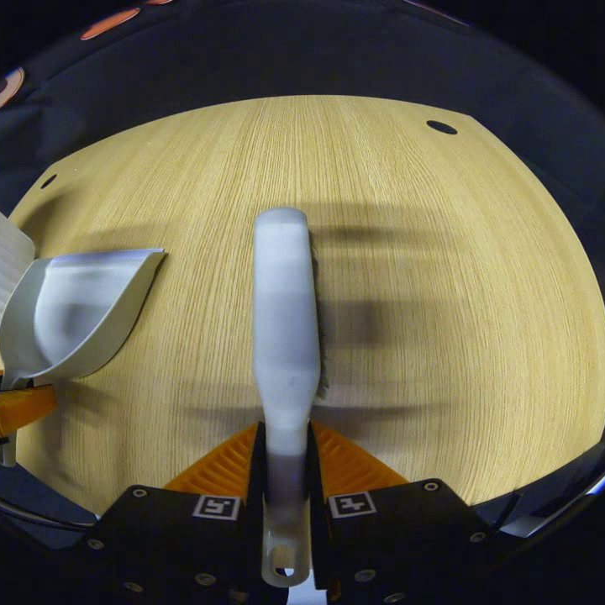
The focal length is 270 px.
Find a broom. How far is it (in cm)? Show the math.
Location: (286, 319)
Edges: (259, 397), (314, 396)
Apparent size = sqrt((314 - 259)^2 + (397 - 396)^2) = 55 px
Actual size: about 2.5 cm
Depth = focal length * actual size / apparent size = 270 * 2.5 / 55 = 12.3 cm
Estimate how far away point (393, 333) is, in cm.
16.7
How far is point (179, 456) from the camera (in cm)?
15.2
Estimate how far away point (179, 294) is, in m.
0.197
